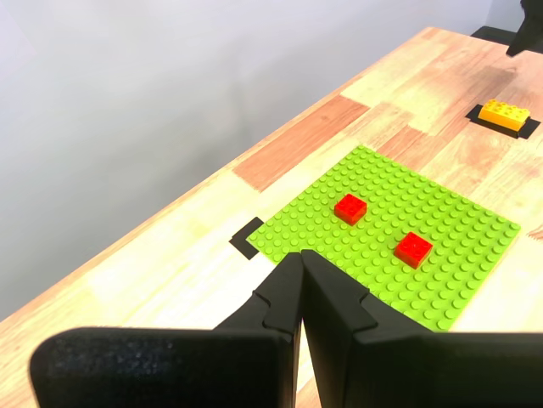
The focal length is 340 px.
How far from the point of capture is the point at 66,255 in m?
1.062

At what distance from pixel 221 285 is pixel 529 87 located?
0.654 meters

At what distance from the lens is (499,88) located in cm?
62.1

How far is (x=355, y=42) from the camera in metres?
1.461

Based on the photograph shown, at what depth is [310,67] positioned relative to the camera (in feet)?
4.483

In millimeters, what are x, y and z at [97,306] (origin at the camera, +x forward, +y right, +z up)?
(429, -222, -133)

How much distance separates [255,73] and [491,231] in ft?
3.215

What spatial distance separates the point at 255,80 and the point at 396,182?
2.822 feet

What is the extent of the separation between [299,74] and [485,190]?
3.365ft

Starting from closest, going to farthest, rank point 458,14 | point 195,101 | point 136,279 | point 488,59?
point 136,279 < point 488,59 < point 195,101 < point 458,14

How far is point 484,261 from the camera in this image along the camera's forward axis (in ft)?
1.315

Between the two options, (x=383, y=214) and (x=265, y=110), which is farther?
(x=265, y=110)

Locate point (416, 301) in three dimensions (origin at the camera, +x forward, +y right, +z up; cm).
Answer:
(37.7, 16.7, -11.1)

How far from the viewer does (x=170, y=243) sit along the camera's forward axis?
0.480m

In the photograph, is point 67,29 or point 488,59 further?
point 67,29

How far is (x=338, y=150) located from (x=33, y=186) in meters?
0.818

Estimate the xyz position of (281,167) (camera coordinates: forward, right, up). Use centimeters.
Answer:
(55.2, 2.0, 6.0)

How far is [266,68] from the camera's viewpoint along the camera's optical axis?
48.00 inches

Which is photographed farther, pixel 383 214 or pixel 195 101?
pixel 195 101

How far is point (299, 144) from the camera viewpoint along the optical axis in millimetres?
583

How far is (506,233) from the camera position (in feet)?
1.377

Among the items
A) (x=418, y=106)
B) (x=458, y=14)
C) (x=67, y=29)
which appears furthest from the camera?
(x=458, y=14)

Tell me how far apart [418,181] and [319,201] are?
15.3cm
